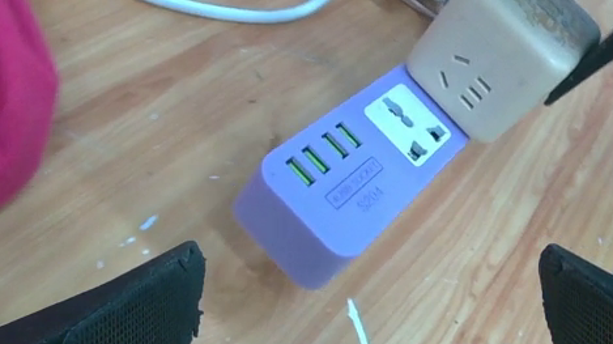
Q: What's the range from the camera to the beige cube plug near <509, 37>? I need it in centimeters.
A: 22.4cm
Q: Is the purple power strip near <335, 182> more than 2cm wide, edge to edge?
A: Yes
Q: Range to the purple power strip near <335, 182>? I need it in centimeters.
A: 21.0cm
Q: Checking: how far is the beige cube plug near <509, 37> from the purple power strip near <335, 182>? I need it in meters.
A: 0.090m
